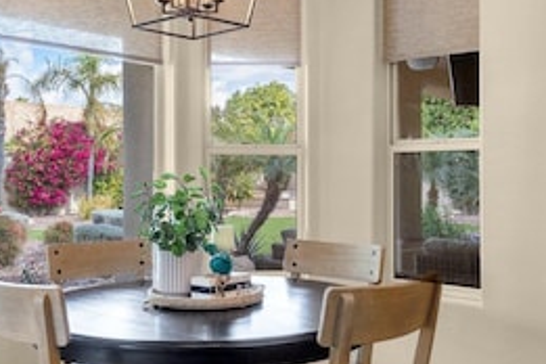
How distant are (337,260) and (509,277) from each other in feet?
2.89

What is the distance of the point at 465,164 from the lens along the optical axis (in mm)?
3458

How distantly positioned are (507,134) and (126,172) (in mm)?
1940

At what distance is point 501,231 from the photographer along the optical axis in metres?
3.21

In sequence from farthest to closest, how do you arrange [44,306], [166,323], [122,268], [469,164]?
[469,164], [122,268], [166,323], [44,306]

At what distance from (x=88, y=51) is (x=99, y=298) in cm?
157

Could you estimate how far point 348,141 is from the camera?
3.75m

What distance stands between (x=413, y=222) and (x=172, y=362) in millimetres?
2232

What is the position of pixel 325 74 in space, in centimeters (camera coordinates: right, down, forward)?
(29, -61, 384)

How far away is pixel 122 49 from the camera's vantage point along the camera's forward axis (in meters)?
3.51

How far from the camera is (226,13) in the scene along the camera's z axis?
3.78 m

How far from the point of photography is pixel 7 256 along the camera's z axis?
3156mm

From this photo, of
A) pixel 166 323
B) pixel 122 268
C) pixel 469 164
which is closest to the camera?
pixel 166 323

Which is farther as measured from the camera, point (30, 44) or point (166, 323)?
point (30, 44)

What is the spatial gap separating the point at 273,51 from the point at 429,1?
2.92 feet

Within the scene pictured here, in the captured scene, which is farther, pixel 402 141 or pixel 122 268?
pixel 402 141

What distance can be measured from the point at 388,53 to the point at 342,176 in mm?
709

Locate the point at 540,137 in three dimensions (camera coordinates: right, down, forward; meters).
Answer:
(1.18, -0.20, 3.07)

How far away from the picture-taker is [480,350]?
3.27 meters

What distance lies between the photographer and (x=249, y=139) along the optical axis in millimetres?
3872

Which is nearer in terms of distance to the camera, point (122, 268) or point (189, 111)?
point (122, 268)

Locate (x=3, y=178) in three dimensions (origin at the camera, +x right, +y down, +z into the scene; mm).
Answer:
(-1275, -15, 3133)

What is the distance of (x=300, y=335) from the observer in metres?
1.81
